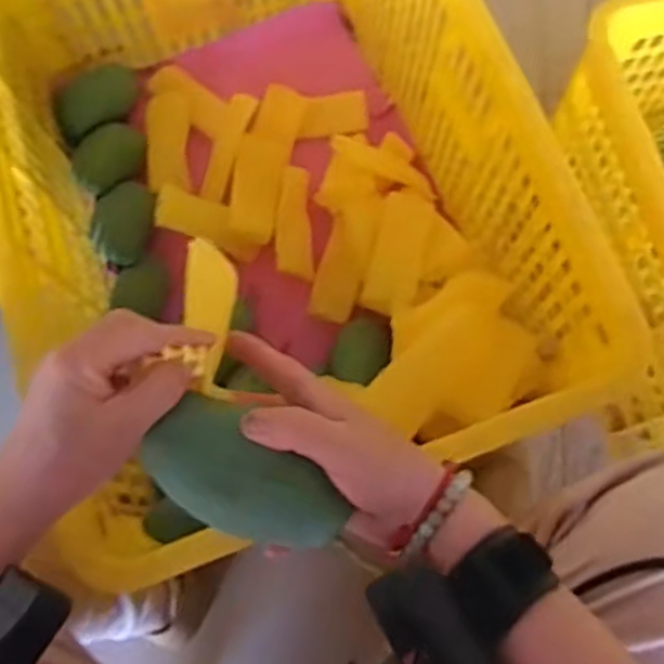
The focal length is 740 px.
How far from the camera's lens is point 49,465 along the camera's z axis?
0.36 metres

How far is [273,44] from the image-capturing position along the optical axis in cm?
93.6

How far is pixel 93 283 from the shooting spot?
0.73 metres

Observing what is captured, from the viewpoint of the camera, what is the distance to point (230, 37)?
91.6cm

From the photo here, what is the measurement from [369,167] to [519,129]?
0.23 m

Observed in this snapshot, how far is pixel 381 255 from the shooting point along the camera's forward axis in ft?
2.47

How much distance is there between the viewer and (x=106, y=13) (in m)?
0.81

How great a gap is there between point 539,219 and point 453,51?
0.19 meters

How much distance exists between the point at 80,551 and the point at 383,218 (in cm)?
43.1

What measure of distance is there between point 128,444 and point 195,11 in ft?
2.14

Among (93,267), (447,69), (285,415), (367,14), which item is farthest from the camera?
(367,14)

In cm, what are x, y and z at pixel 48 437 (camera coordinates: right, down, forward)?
(-13.6, 4.9, 36.6)

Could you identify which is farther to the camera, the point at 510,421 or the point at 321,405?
the point at 510,421

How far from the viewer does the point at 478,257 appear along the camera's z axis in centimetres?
75.1

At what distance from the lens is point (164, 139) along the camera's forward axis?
863 mm

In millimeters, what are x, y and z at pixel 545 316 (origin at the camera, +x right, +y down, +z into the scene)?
(193, -15, 663)

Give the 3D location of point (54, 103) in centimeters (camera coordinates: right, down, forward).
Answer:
(-31.6, -26.2, 82.2)

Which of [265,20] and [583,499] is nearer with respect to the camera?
[583,499]

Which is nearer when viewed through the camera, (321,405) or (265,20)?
(321,405)

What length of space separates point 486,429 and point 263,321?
36.4 cm

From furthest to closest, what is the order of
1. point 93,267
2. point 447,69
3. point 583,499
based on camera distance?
point 93,267
point 447,69
point 583,499

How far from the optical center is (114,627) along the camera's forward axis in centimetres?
65.0

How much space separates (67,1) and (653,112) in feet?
2.16
